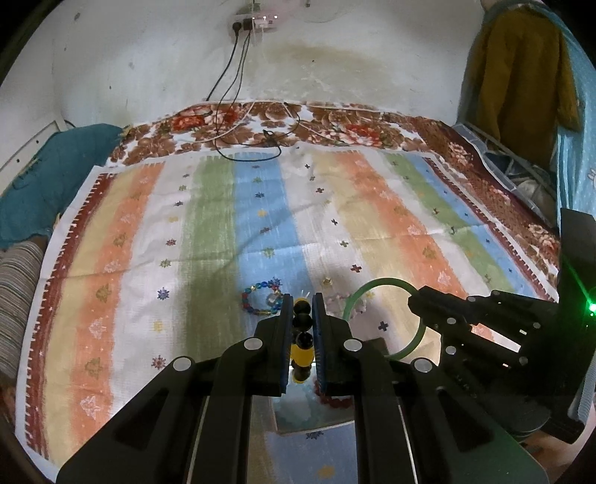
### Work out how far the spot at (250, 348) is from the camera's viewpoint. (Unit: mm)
74

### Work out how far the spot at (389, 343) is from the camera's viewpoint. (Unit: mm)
300

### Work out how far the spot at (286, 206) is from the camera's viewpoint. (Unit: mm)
489

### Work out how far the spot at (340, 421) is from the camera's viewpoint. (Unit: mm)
222

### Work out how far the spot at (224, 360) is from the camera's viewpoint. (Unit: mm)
67

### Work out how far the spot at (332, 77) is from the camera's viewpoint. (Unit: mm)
777

